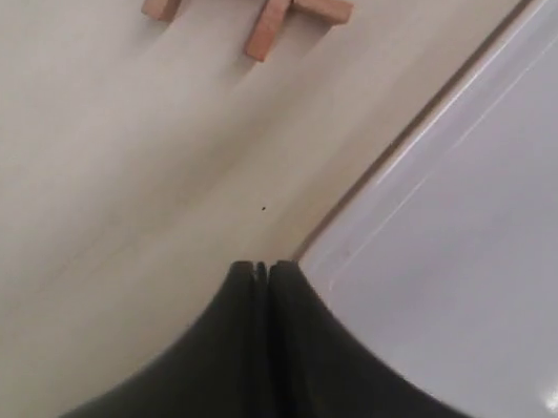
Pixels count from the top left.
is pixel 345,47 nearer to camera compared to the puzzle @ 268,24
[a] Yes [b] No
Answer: b
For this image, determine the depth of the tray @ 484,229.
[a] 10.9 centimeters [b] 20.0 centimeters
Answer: b
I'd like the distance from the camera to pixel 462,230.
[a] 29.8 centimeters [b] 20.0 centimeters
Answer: b
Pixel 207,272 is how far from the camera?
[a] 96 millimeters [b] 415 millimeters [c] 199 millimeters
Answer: c
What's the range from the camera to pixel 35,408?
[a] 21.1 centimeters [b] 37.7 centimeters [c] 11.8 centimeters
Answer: a
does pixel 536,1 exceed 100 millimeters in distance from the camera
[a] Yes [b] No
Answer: a
